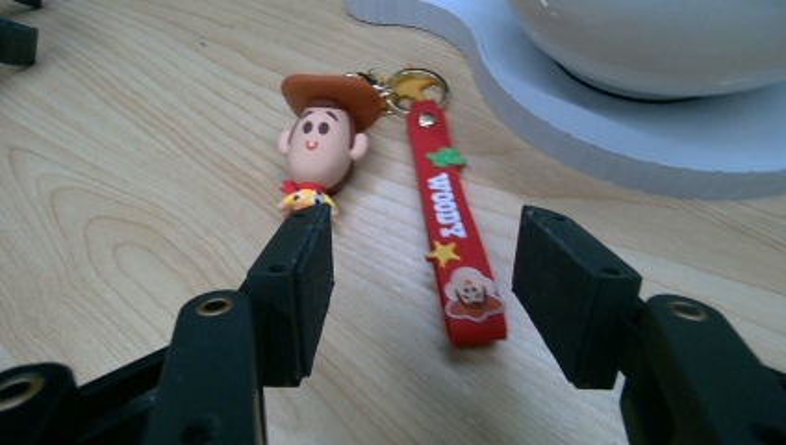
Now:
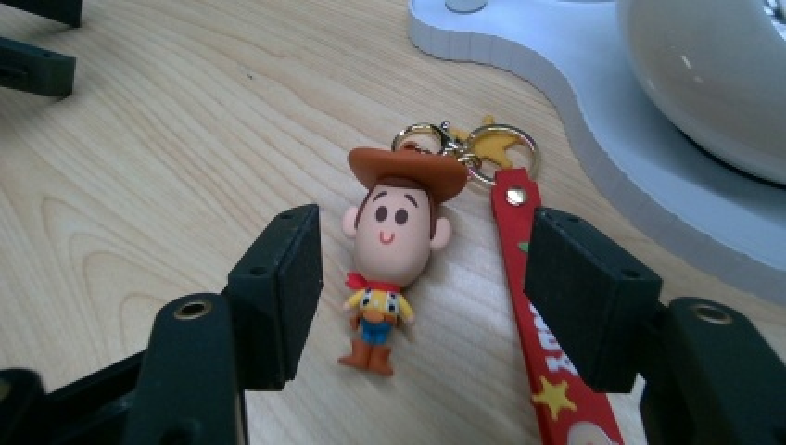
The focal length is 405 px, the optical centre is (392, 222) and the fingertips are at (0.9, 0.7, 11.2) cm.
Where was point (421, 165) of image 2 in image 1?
[339, 85]
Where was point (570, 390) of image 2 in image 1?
[456, 248]
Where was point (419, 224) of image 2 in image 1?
[339, 135]
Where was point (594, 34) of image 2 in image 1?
out of view
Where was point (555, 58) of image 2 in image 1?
[462, 14]
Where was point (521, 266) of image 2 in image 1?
[427, 170]
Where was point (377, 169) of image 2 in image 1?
[304, 93]
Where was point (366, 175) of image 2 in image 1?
[296, 100]
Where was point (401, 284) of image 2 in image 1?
[326, 185]
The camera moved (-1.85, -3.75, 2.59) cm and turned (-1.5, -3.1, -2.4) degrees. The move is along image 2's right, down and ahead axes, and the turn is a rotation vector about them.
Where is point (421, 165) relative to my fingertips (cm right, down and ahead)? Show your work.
Same point in image 1: (339, 85)
Lens distortion: small
Corrected for the turn = (339, 85) rotated by (1.5, 3.1, 2.4) degrees = (367, 72)
Parallax in y = 72 - 165 = -93 px
Pixels from centre = 72 - 222 = -150 px
Depth = (focal length × move down - pixels from centre × move ahead) / parallax = (405 × (-3.75) - (-150) × 2.59) / (-93) = (-1518.75 - (-388.5)) / (-93) = -1130.25 / (-93) = 12.2 cm
Right of the camera = (x - centre x) × depth / focal length = (421 - 392) × 12.2 / 405 = 0.9 cm
Down from the camera = (y - centre y) × depth / focal length = (165 - 222) × 12.2 / 405 = -1.7 cm
From the fingertips = (right, down, depth) - fingertips = (0.9, -1.7, 12.2) - (0.9, 0.7, 11.2) = (0.0, -2.4, 1.0) cm
Would closing now pinch that exact spot? no
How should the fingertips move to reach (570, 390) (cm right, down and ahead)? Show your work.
Same point in image 1: (456, 248)
Lens distortion: small
Corrected for the turn = (456, 248) rotated by (1.5, 3.1, 2.4) degrees = (478, 241)
Parallax in y = 241 - 390 = -149 px
Pixels from centre = 241 - 222 = 19 px
Depth = (focal length × move down - pixels from centre × move ahead) / parallax = (405 × (-3.75) - 19 × 2.59) / (-149) = (-1518.75 - 49.21) / (-149) = -1567.96 / (-149) = 10.5 cm
Right of the camera = (x - centre x) × depth / focal length = (570 - 392) × 10.5 / 405 = 4.6 cm
Down from the camera = (y - centre y) × depth / focal length = (390 - 222) × 10.5 / 405 = 4.4 cm
From the fingertips = (right, down, depth) - fingertips = (4.6, 4.4, 10.5) - (0.9, 0.7, 11.2) = (3.7, 3.7, -0.7) cm
Would closing now pinch that exact spot? no
